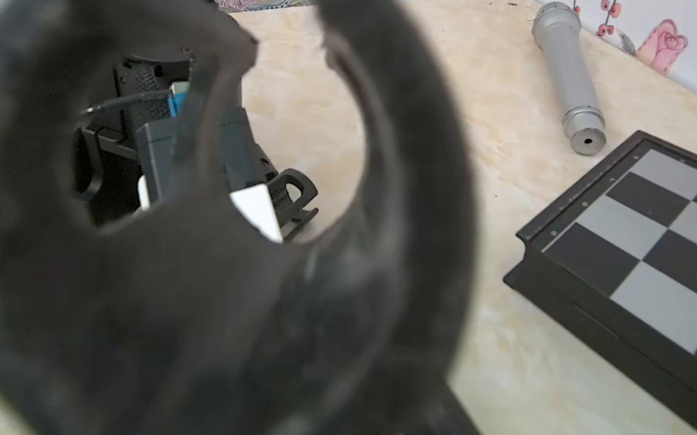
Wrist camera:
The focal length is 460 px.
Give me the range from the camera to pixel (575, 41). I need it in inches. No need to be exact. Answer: 18 in
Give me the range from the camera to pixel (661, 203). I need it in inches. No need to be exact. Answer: 12 in
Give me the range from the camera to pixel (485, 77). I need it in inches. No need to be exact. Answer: 18 in
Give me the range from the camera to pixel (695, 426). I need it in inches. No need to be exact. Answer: 10 in
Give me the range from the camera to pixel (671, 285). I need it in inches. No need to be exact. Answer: 10 in
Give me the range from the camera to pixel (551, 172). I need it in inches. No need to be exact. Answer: 15 in
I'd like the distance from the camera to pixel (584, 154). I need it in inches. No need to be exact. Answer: 15 in
